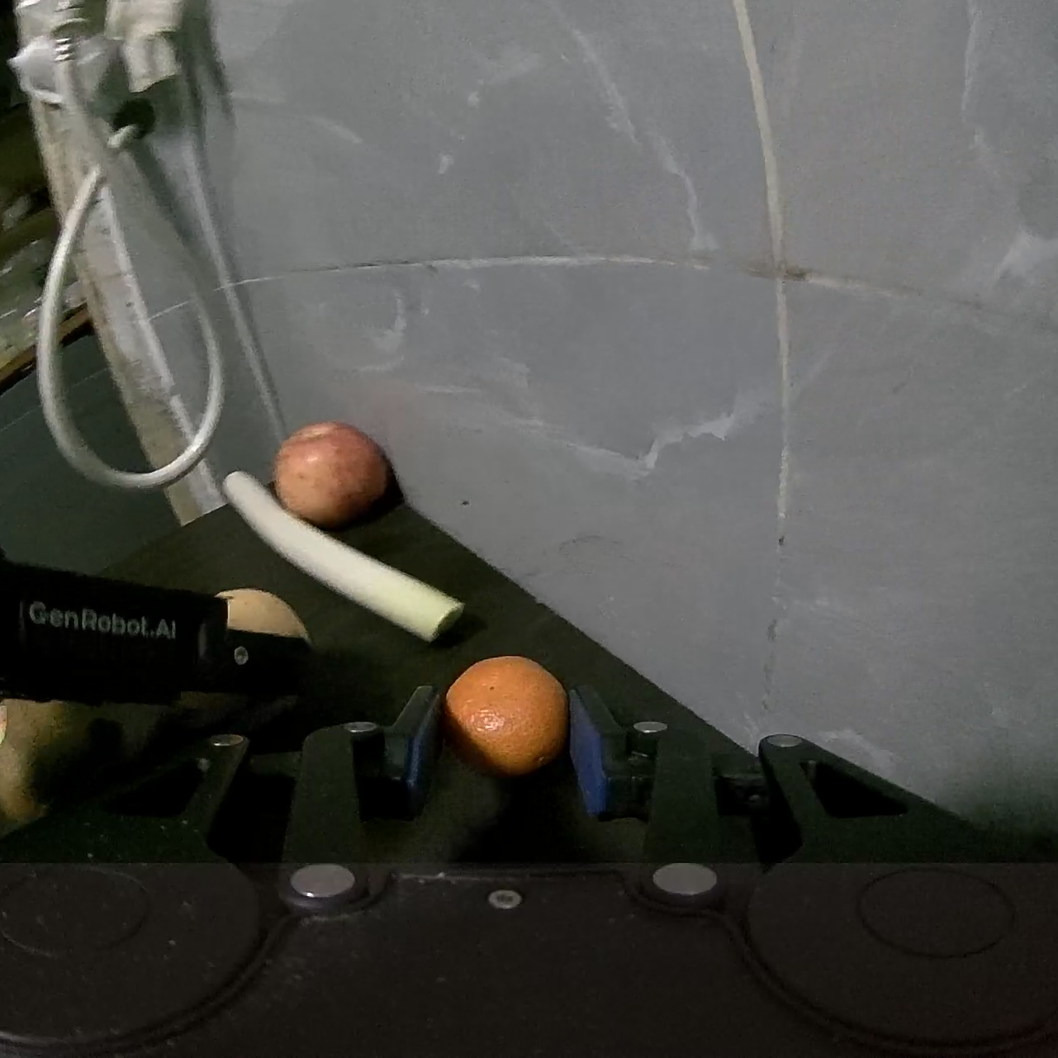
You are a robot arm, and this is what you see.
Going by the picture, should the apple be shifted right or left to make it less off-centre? Right.
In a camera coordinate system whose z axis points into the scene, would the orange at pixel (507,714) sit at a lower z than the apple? Yes.
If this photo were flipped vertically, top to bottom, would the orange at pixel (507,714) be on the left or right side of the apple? Right.
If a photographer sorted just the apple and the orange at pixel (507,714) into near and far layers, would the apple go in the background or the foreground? The background.
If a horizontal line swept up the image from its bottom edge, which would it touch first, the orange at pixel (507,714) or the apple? The orange.
